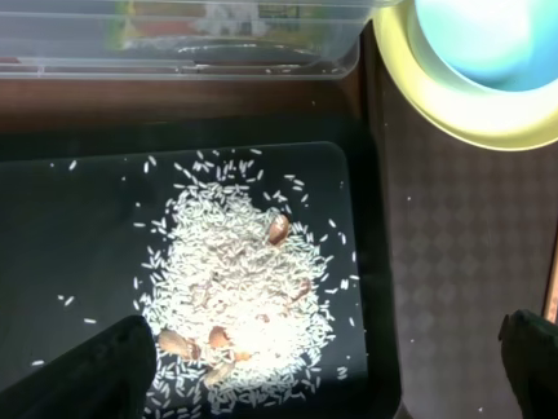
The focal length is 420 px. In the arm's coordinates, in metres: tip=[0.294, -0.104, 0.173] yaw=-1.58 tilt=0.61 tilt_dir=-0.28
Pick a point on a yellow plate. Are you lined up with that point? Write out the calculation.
Yellow plate: at (521, 120)
Spot straight below the gripper: (272, 274)
Error right in the image ≈ 0.177 m
Error up in the image ≈ 0.109 m
Image right, in the arm's axes = (cos(yaw), sin(yaw)) = (cos(-1.58), sin(-1.58)) = (-0.009, -1.000)
Image up, in the arm's axes = (-sin(yaw), cos(yaw)) = (1.000, -0.009)
Move = error right · image right + error up · image up = 0.177 · (-0.009, -1.000) + 0.109 · (1.000, -0.009) = (0.107, -0.178) m
Goal = tip + move = (0.294, -0.104) + (0.107, -0.178) = (0.401, -0.282) m
Length of the move = √(0.107² + (-0.178)²) = 0.208 m
Lined up (within 0.02 m)? 0.208 ≥ 0.02, so no
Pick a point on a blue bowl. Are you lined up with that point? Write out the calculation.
Blue bowl: at (500, 0)
Spot straight below the gripper: (272, 274)
Error right in the image ≈ 0.166 m
Error up in the image ≈ 0.202 m
Image right, in the arm's axes = (cos(yaw), sin(yaw)) = (cos(-1.58), sin(-1.58)) = (-0.009, -1.000)
Image up, in the arm's axes = (-sin(yaw), cos(yaw)) = (1.000, -0.009)
Move = error right · image right + error up · image up = 0.166 · (-0.009, -1.000) + 0.202 · (1.000, -0.009) = (0.201, -0.168) m
Goal = tip + move = (0.294, -0.104) + (0.201, -0.168) = (0.495, -0.272) m
Length of the move = √(0.201² + (-0.168)²) = 0.262 m
Lined up (within 0.02 m)? 0.262 ≥ 0.02, so no
